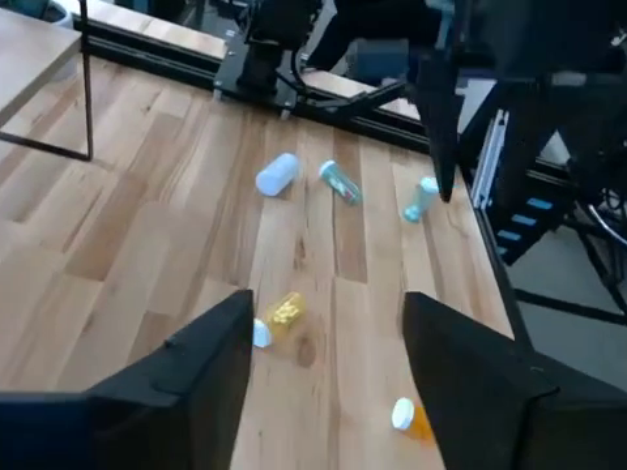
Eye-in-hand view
I need the offset from my fingertips to the pale yellow bottle at <285, 312> along my own left/right, up/down and forward/back axes.
1) 2.3cm left / 15.3cm up / 26.7cm forward
2) 2.3cm right / 15.3cm up / 26.7cm forward
3) 2.3cm left / 15.3cm down / 26.7cm forward
4) 2.3cm right / 15.3cm down / 26.7cm forward
3)
Before grasping the white bottle at <278, 174>, does the gripper need to go left?
1) Yes
2) No
1)
How far is the white cap at <404, 406> laterally from where the fingertips are?
1) 8.3cm left
2) 8.3cm right
2)
wrist camera vertical offset from the gripper's centerline to the white cap at <404, 406>
1) 21.2cm down
2) 21.2cm up
1)
